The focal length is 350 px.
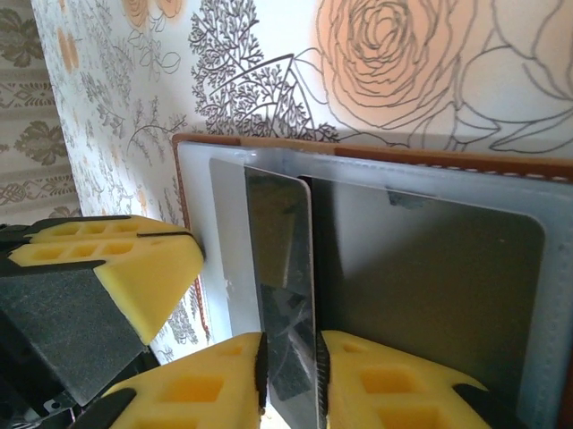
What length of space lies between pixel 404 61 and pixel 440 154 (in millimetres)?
20

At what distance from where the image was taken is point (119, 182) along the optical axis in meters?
0.282

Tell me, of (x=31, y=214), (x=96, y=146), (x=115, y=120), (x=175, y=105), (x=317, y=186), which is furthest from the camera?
(x=31, y=214)

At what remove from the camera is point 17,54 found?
460mm

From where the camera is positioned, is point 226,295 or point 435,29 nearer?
point 435,29

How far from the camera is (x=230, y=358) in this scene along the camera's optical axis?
0.074 meters

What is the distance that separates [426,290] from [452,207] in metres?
0.018

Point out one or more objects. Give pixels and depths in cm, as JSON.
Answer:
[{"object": "dark glossy card", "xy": [279, 250], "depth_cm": 9.6}]

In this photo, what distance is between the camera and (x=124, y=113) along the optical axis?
0.732 feet

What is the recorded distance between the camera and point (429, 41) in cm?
6.3

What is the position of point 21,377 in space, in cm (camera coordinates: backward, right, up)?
(-12.6, -9.8, -6.0)

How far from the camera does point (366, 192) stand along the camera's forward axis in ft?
0.234

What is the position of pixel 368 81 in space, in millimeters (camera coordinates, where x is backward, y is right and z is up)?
(-75, 17, 29)

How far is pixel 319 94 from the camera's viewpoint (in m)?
0.087

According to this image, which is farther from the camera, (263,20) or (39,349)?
(39,349)

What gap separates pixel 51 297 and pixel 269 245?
0.075 metres

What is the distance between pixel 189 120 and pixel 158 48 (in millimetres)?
39

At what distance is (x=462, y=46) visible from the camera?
0.059 metres
